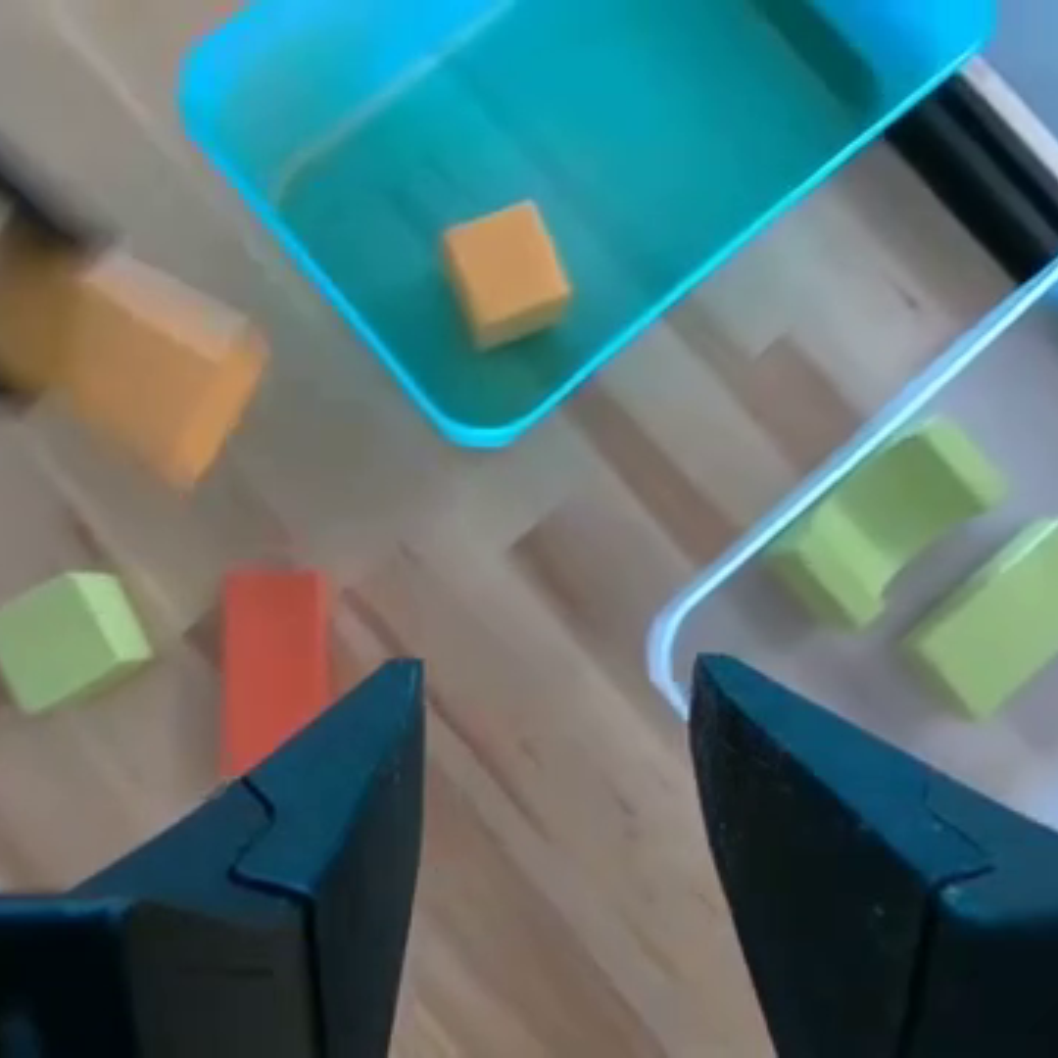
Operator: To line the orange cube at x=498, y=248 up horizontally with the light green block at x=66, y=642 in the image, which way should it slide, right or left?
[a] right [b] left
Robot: b
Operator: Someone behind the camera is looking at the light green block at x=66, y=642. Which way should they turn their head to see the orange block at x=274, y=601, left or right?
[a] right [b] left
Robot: a
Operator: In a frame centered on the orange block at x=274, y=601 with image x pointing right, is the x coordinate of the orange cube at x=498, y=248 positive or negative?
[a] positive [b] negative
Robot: a
